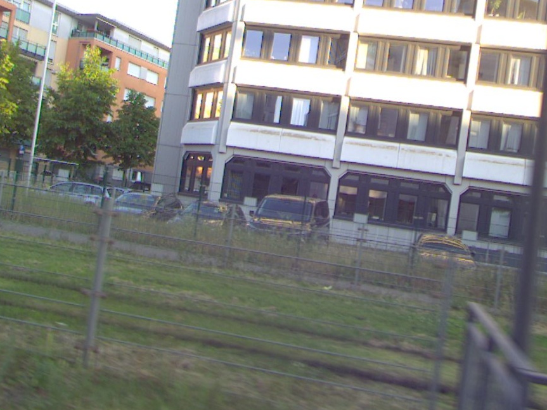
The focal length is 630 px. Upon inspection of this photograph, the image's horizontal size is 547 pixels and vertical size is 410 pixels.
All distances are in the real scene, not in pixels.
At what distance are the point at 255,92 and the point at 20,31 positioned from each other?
37.8m

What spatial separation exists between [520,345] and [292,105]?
24733 mm

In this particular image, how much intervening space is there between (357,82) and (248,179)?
736 centimetres

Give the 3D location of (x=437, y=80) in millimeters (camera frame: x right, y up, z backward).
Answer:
(8081, 5933, -30509)

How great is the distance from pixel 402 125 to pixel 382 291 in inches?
803

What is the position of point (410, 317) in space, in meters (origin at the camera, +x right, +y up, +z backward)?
(2.09, -1.65, -9.50)

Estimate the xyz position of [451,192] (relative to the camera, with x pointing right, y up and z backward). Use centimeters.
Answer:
(871, 60, -3027)

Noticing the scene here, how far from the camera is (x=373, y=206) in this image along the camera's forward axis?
34154 mm

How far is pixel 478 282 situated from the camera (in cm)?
1334

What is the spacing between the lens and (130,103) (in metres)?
61.7

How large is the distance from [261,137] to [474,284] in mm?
19915

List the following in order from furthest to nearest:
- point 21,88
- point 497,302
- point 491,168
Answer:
point 21,88 → point 491,168 → point 497,302

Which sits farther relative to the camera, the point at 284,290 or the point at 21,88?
the point at 21,88

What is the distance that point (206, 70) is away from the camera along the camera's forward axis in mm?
34426

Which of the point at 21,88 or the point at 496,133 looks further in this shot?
the point at 21,88

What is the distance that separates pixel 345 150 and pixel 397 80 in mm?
4245

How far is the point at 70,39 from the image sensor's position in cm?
6543

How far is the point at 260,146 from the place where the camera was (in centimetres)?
3205

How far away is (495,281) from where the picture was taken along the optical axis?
13503 mm

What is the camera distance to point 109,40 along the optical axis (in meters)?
66.2

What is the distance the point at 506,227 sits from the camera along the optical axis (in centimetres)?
3001

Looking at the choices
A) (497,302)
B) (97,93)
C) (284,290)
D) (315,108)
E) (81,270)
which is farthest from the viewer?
(97,93)

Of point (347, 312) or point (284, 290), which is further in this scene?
point (284, 290)
